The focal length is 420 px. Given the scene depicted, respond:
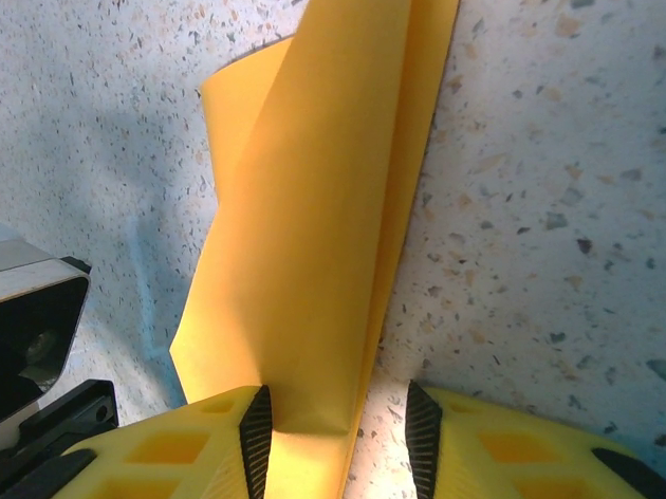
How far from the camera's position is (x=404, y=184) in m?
0.082

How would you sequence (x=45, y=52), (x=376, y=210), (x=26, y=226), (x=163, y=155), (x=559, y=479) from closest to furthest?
(x=559, y=479), (x=376, y=210), (x=163, y=155), (x=45, y=52), (x=26, y=226)

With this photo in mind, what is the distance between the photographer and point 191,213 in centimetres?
14.2

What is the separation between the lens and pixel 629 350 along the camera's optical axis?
0.206 ft

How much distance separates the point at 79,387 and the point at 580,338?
0.174 metres

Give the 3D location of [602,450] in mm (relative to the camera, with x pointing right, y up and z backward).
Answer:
(41, -31, -62)

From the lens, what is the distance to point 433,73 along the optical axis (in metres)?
0.073

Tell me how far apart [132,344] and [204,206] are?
112 millimetres

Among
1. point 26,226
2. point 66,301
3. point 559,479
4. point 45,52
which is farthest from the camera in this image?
point 26,226

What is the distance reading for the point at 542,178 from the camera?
66 millimetres

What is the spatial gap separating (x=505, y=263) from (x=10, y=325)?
0.371 feet

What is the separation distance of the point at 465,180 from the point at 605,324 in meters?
0.033

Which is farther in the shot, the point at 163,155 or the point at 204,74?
the point at 163,155

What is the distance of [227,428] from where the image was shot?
70 mm

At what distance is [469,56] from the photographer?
0.070 m

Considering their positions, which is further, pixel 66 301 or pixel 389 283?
pixel 66 301

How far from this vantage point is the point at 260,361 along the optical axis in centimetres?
11.1

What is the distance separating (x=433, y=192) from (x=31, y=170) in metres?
0.291

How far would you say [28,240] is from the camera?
316mm

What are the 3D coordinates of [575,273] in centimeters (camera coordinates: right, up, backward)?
(3.9, -0.4, -6.6)

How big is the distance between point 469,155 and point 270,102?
0.046 meters

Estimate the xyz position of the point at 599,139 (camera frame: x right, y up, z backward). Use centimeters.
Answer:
(3.9, 1.6, -6.0)

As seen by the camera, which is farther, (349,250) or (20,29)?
(20,29)
